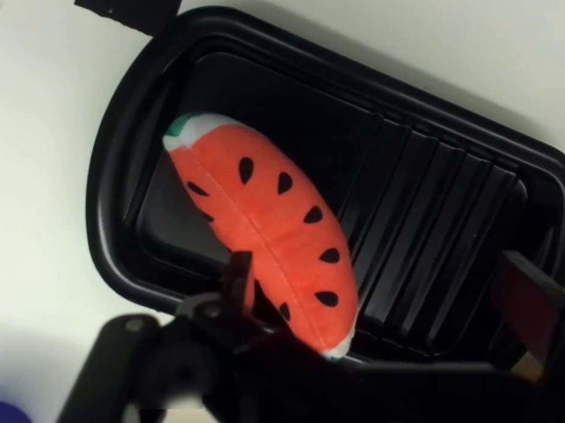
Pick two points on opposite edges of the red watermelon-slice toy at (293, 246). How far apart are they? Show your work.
Actual size ~ 12.5 cm
Edge pixels: (188, 115), (355, 323)
Apparent size = sqrt((355 - 188)**2 + (323 - 115)**2) = 267 px
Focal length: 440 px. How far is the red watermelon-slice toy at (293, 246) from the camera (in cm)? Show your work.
Depth = focal length * actual size / apparent size = 440 * 12.5 / 267 = 20.6 cm
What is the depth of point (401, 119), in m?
0.24
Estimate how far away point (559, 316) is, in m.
0.12
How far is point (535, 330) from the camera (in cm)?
13.1
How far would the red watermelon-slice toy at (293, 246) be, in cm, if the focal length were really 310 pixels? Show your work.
Depth = focal length * actual size / apparent size = 310 * 12.5 / 267 = 14.5 cm
